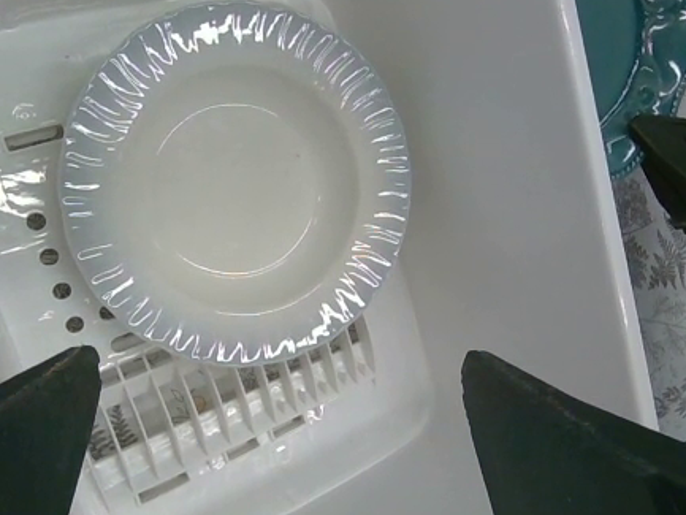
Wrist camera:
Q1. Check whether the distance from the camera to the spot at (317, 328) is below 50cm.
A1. yes

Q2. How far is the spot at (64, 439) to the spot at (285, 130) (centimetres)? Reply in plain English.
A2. Measured in 3D, the distance from the spot at (64, 439) to the spot at (285, 130) is 24.7cm.

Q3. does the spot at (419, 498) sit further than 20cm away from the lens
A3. yes

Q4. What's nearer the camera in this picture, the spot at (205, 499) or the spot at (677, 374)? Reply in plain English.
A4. Measured from the camera, the closer of the spot at (205, 499) and the spot at (677, 374) is the spot at (205, 499).

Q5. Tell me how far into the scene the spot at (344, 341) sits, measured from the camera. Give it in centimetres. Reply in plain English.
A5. From the viewpoint of this photo, the spot at (344, 341) is 38.2cm away.

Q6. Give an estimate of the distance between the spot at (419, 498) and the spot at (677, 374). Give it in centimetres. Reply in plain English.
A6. The estimated distance from the spot at (677, 374) to the spot at (419, 498) is 36.2cm.

